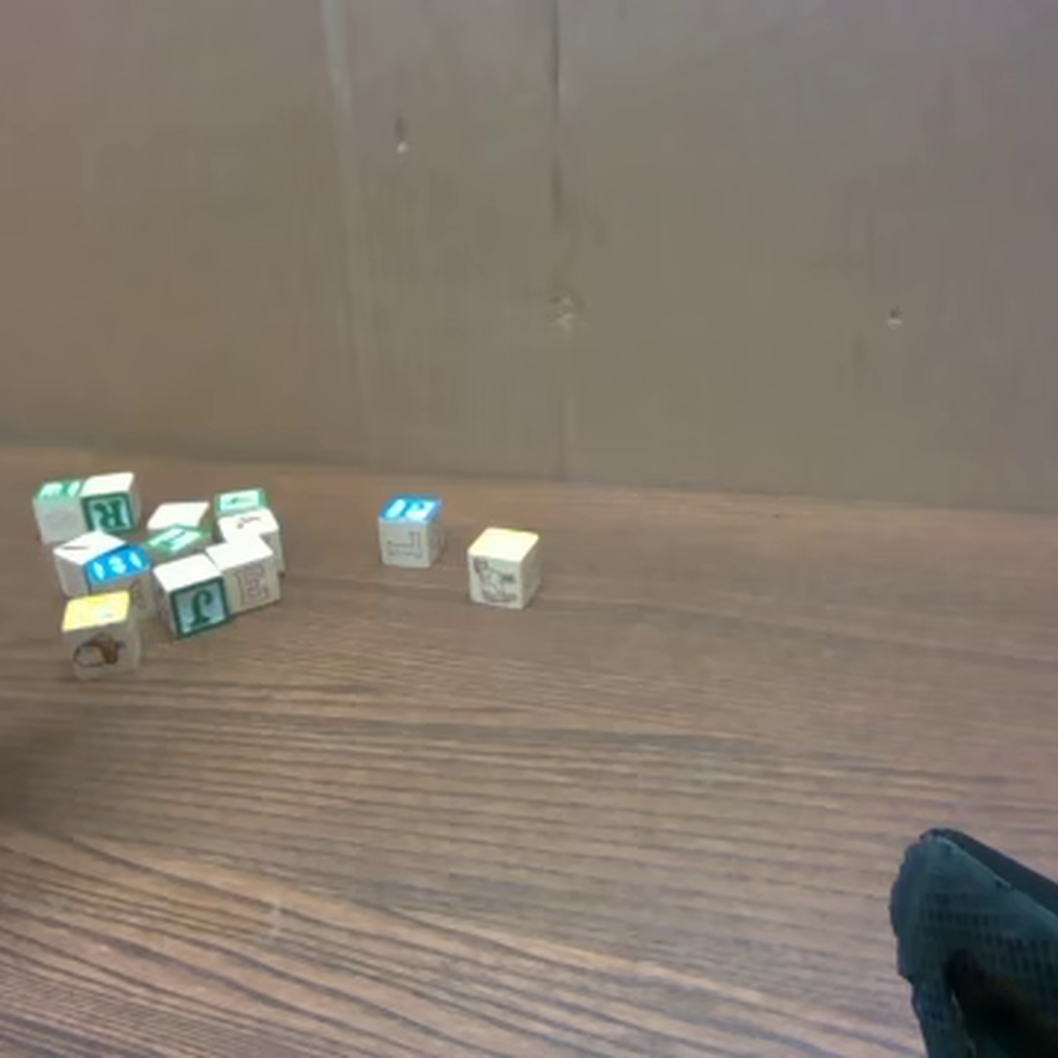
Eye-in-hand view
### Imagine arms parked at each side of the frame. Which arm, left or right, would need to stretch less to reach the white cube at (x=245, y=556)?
left

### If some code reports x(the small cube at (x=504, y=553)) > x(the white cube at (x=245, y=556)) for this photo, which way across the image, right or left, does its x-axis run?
right

